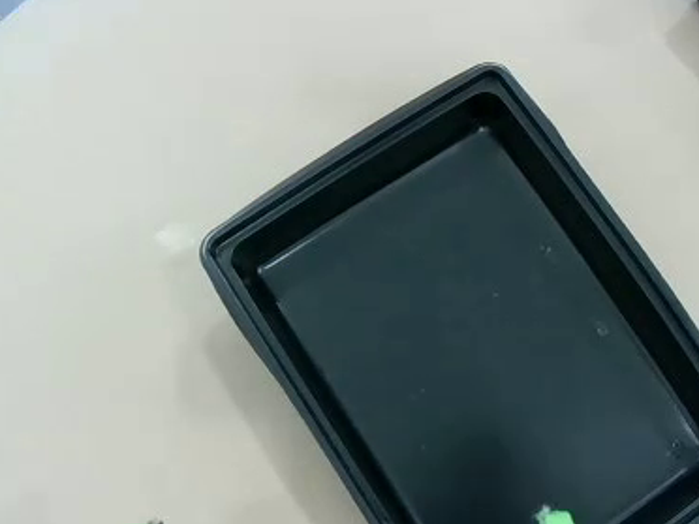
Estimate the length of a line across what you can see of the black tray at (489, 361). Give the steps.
Physical size ≈ 13.3 cm
Edge pixels: (331, 461), (643, 258)
Apparent size = √((643 - 331)² + (461 - 258)²) = 372 px
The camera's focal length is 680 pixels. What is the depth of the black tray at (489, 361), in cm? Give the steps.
Depth = focal length · physical size / apparent size = 680 · 13.3 / 372 = 24.3 cm
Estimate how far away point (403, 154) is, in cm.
26.2
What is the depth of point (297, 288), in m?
0.27
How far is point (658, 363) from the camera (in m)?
0.25
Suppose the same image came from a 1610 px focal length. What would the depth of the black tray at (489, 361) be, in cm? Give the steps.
Depth = focal length · physical size / apparent size = 1610 · 13.3 / 372 = 57.6 cm
